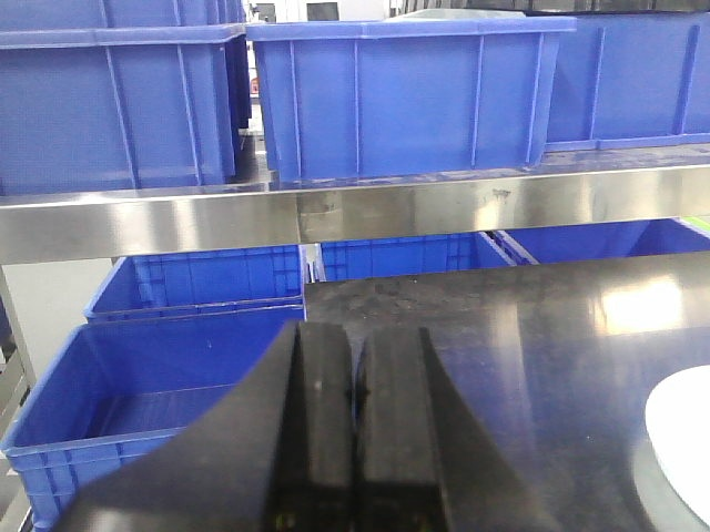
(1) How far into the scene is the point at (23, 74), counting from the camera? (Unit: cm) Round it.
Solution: Its depth is about 53cm.
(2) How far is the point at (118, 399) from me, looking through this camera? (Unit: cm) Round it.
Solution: The depth is 104cm.
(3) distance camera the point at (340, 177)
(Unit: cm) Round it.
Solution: 61cm from the camera.
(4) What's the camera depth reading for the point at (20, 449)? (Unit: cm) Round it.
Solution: Somewhere near 72cm.
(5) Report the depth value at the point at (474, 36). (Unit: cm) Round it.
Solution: The point at (474, 36) sits about 58cm away.
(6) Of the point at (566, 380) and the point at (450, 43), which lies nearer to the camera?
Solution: The point at (566, 380) is nearer.
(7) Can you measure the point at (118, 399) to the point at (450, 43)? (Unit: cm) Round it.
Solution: About 87cm.
